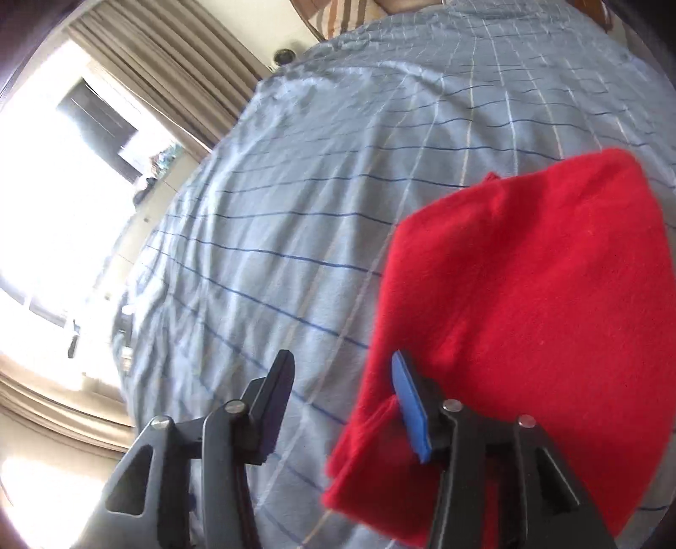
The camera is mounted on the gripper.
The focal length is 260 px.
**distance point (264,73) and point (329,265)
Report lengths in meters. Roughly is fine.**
2.39 meters

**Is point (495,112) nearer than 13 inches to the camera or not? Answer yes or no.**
yes

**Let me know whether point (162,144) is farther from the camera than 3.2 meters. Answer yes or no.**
no

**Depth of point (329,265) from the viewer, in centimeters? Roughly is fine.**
22 centimeters

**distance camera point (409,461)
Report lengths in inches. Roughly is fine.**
4 inches

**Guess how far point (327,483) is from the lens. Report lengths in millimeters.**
134 millimeters

